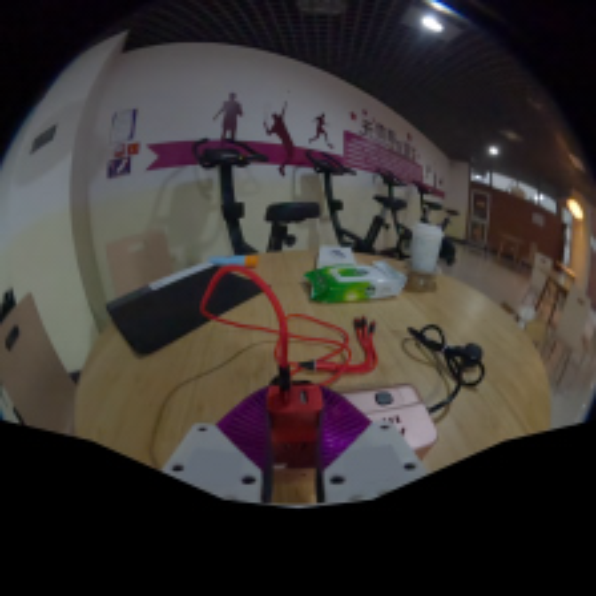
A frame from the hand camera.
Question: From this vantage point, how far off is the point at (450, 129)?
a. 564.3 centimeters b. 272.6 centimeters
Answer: b

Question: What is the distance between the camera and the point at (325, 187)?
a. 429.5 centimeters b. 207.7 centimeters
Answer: b

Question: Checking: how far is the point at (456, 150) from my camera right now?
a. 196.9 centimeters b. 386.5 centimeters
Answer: b

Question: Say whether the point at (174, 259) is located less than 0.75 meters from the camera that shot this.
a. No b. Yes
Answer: a

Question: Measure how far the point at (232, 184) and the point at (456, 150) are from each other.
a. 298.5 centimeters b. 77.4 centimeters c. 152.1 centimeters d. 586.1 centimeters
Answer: d

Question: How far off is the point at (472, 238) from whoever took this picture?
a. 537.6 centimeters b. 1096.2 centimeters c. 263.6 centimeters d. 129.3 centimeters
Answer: a

